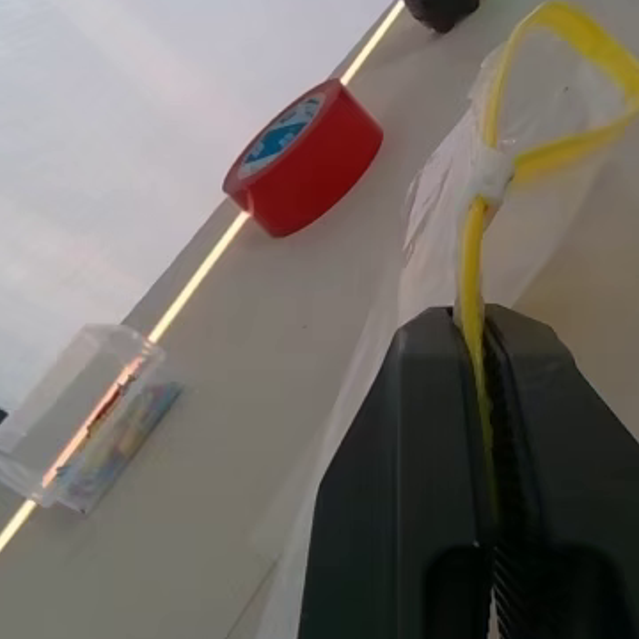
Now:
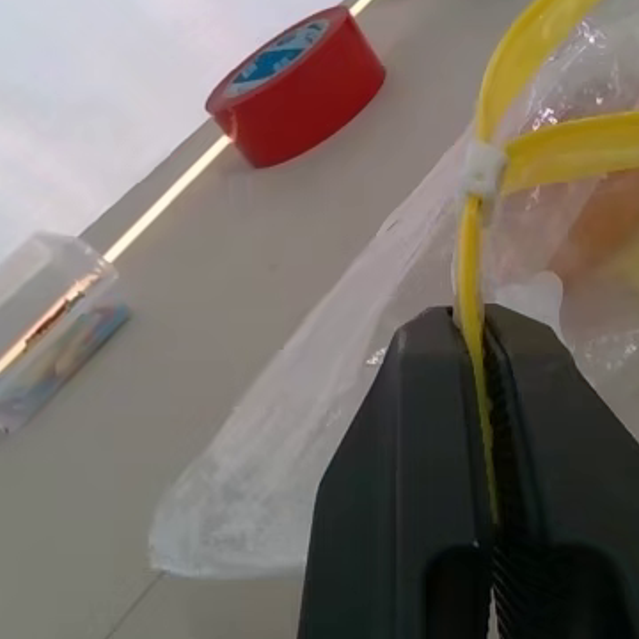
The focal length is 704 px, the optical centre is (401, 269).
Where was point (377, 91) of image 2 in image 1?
[377, 151]
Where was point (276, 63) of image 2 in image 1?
[281, 139]
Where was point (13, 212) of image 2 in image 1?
[58, 311]
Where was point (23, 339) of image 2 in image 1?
[85, 426]
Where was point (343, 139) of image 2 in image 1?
[352, 200]
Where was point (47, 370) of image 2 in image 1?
[111, 451]
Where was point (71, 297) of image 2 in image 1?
[123, 381]
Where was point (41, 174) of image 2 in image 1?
[80, 272]
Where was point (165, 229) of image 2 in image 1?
[201, 307]
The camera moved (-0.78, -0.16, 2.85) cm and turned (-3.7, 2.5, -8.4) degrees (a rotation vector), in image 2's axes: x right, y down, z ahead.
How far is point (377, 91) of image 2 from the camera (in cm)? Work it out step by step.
Same point in image 1: (377, 151)
Lens distortion: small
Corrected for the turn = (377, 151) rotated by (3.7, -2.5, 8.4) degrees = (367, 99)
Parallax in x = 367 − 377 = -10 px
Pixels from centre = 367 − 401 = -34 px
Depth = (focal length × move right − pixels from centre × move ahead) / parallax = (704 × (-0.78) − (-34) × 2.85) / (-10) = (-549.12 − (-96.9)) / (-10) = -452.22 / (-10) = 45.2 cm
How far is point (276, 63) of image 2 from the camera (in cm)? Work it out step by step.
Same point in image 1: (281, 139)
Lens distortion: small
Corrected for the turn = (281, 139) rotated by (3.7, -2.5, 8.4) degrees = (271, 71)
Parallax in y = 71 − 63 = 8 px, too small to triangulate
Depth ≈ 45.8 cm
